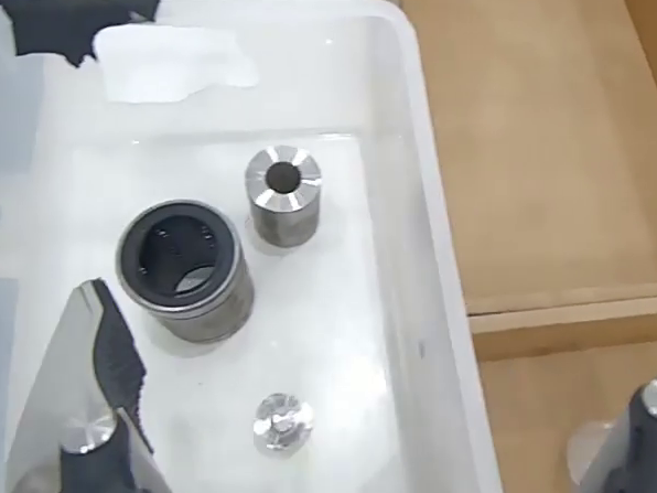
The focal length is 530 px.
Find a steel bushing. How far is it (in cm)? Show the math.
Location: (283, 201)
Edges: (248, 196), (321, 196)
Size in the image = 321 − 248 = 73 px
Real size ≈ 3.5 cm
Depth = focal length × real size ÷ size in the image = 530 × 3.5 ÷ 73 = 25.4 cm
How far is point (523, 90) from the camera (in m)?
0.364
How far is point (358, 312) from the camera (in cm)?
29.6
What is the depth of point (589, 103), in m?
0.368
